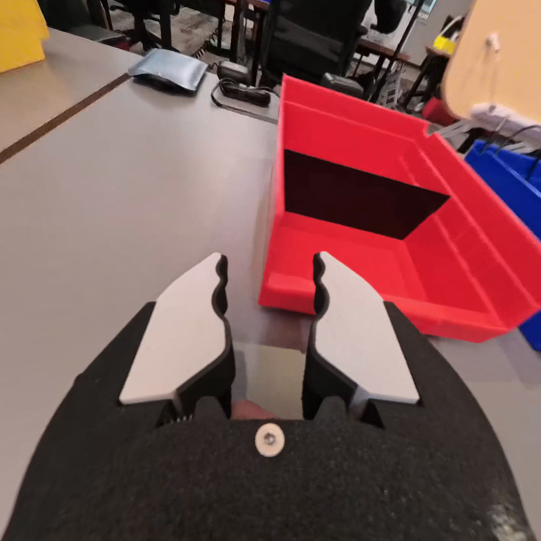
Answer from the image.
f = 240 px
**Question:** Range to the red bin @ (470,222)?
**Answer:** 9.2 inches.

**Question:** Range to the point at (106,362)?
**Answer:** 2.7 inches.

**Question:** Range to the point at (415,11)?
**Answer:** 53.1 inches.

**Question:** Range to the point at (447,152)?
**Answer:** 11.2 inches.

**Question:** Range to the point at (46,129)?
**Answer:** 11.8 inches.

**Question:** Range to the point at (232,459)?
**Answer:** 1.8 inches.

